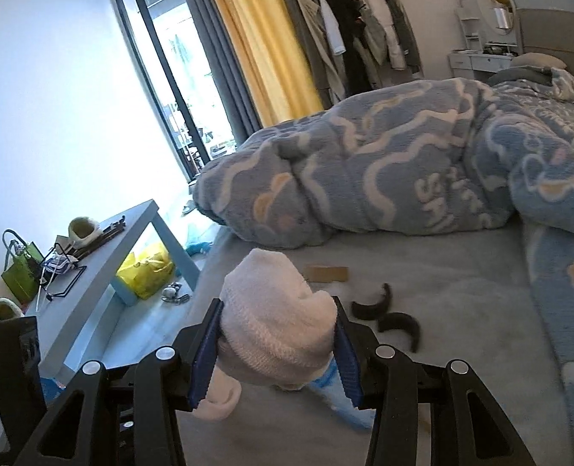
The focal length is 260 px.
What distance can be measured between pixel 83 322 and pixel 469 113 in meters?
0.885

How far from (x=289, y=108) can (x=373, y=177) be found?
5.299 ft

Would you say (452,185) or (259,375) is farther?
(452,185)

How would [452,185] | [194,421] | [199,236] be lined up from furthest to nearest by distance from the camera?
1. [199,236]
2. [452,185]
3. [194,421]

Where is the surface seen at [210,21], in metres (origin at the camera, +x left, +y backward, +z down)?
(0.523, -1.354, -1.525)

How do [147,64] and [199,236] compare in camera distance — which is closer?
[199,236]

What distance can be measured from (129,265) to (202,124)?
1.576 meters

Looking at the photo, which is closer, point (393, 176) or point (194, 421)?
point (194, 421)

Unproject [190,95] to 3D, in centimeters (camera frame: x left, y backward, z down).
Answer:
(86.4, -201.2, -125.5)

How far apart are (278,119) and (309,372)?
1.916 m

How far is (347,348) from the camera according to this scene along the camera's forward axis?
82 mm

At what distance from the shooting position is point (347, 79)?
150.0cm

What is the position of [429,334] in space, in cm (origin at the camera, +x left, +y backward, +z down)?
(-14.0, -21.3, 9.8)

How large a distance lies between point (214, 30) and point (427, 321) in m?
2.047

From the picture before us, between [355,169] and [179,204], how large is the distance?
204.5 cm

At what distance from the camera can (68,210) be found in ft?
3.053

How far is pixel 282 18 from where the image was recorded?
1380 millimetres

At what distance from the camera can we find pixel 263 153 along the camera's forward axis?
0.354 meters

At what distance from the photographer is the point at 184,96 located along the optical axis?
1.987 meters

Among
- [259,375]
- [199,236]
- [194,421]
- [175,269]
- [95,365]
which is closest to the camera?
[95,365]

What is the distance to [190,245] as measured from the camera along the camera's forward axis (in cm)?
139.6

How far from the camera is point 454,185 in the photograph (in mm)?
316

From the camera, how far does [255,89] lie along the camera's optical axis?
166.7cm
